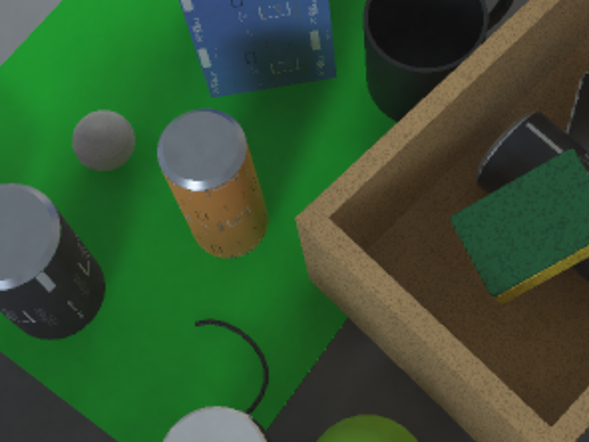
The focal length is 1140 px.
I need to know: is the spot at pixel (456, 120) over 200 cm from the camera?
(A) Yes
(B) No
B
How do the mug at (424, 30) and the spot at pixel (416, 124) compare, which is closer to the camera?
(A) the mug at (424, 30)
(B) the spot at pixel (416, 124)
B
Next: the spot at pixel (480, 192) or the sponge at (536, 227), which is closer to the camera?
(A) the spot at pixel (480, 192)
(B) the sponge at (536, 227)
B
